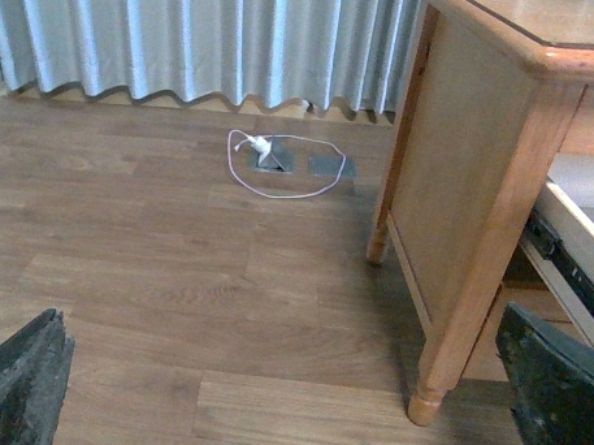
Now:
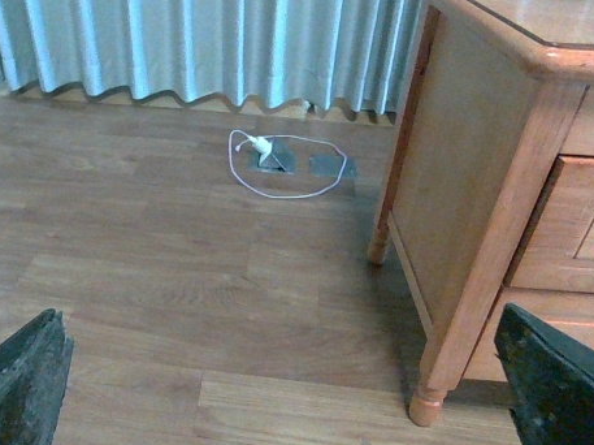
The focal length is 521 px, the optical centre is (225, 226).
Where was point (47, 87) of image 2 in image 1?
[46, 87]
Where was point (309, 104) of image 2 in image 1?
[309, 104]
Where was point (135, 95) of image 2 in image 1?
[134, 95]
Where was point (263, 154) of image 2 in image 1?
[262, 153]
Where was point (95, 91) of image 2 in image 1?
[94, 91]
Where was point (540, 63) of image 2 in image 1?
[538, 62]
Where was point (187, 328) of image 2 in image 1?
[186, 328]
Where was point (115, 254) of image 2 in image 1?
[113, 254]
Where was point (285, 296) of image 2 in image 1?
[284, 295]
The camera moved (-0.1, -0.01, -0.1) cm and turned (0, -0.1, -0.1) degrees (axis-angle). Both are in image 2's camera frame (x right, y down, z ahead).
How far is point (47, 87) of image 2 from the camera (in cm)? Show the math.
Match in image 1: (46, 87)
Lens distortion: small
With the camera's turn undone = (46, 87) rotated by (0, 0.1, 0.1) degrees = (47, 87)
Disparity in x = 47 - 47 = 0 px, too small to triangulate
Depth ≈ 157.2 cm
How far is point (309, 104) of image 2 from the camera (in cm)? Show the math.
Match in image 1: (309, 104)
Lens distortion: small
With the camera's turn undone = (309, 104) rotated by (0, 0.1, 0.1) degrees = (310, 104)
Disparity in x = 310 - 309 = 1 px, too small to triangulate
Depth ≈ 159.5 cm
